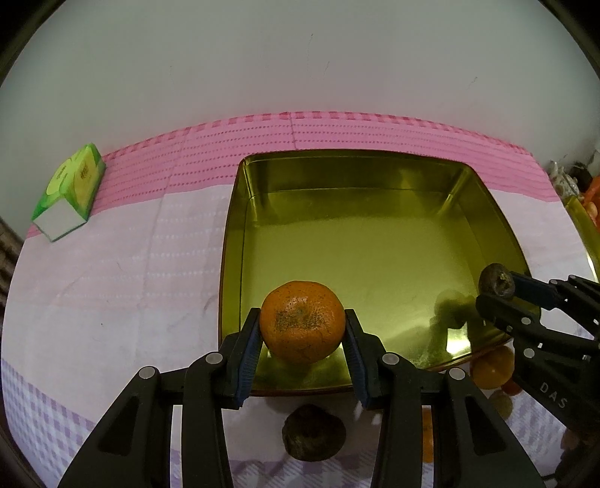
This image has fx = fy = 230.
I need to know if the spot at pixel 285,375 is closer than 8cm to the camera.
nope
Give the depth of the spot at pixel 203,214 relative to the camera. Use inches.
I'd estimate 8.2in.
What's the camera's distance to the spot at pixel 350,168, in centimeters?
19.9cm.
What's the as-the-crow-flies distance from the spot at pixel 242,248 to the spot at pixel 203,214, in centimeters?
I'd say 6.4cm.
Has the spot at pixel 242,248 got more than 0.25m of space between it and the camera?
nope
